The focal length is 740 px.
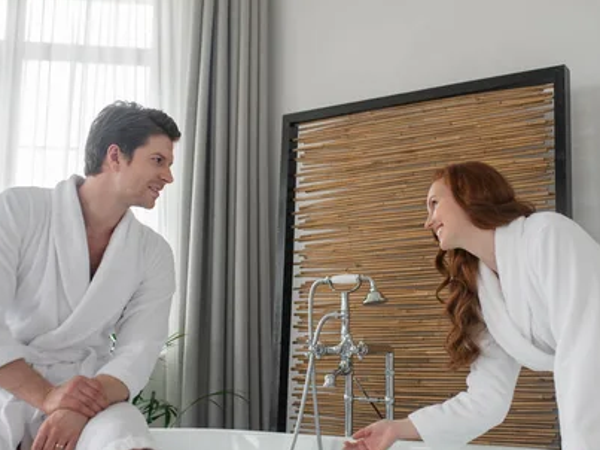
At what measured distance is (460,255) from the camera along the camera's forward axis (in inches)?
76.7

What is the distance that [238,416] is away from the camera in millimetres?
3220

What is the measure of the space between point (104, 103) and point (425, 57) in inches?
58.8

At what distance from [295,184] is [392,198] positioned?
0.53 metres

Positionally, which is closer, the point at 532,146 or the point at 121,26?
the point at 532,146

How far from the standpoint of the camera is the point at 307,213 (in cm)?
318

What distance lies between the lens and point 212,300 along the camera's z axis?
333cm

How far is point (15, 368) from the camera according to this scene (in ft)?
5.48

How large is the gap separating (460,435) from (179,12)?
8.33 ft

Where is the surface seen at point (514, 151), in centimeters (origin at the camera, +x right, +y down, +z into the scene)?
(76, -26, 261)

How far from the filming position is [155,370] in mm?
3322

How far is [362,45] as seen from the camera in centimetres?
332

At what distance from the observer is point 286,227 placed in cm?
322

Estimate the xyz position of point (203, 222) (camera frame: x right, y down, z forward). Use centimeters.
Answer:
(-44, -1, 339)

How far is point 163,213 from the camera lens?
137 inches

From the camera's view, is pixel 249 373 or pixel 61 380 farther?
pixel 249 373

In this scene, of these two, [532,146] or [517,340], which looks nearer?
[517,340]

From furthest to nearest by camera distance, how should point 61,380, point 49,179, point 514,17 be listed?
point 49,179, point 514,17, point 61,380

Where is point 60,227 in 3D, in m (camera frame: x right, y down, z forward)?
(-0.59, 0.01, 1.87)

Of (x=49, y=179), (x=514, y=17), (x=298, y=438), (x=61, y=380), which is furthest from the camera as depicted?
(x=49, y=179)

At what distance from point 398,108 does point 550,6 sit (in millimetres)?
679

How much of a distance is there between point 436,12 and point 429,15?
4 centimetres

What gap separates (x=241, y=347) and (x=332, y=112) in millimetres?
1094
